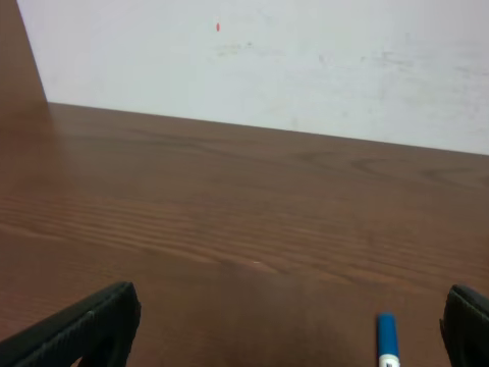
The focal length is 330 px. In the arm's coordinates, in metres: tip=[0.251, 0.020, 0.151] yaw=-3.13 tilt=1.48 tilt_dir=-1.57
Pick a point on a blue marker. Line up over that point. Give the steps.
Blue marker: at (386, 332)
Spot straight below the gripper: below the picture
Gap right in the picture: about 0.093 m
Gap up in the picture: about 0.101 m
Picture right, in the arm's axes = (cos(yaw), sin(yaw)) = (cos(-3.13), sin(-3.13)) = (-1.000, -0.012)
Picture up, in the arm's axes = (-sin(yaw), cos(yaw)) = (0.012, -1.000)
Move = gap right * picture right + gap up * picture up = 0.093 * (-1.000, -0.012) + 0.101 * (0.012, -1.000) = (-0.092, -0.102) m
New position = tip + move = (0.251, 0.020) + (-0.092, -0.102) = (0.159, -0.082) m
Distance to move = sqrt((-0.092)^2 + (-0.102)^2) = 0.137 m
Lined up before moving (within 0.02 m)? 0.137 >= 0.02, so no
